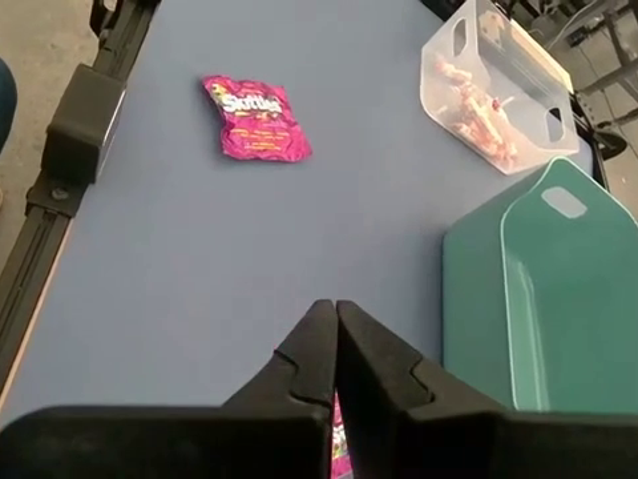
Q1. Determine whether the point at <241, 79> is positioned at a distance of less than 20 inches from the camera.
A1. yes

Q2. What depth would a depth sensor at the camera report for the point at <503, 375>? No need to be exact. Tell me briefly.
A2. The camera is 12 inches from the point at <503, 375>.

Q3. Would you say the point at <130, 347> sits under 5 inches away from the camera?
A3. no

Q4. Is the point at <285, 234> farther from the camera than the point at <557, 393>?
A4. no

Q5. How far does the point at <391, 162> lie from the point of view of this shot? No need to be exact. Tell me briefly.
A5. 17 inches.

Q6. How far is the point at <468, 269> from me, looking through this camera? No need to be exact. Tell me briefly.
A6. Its depth is about 15 inches.

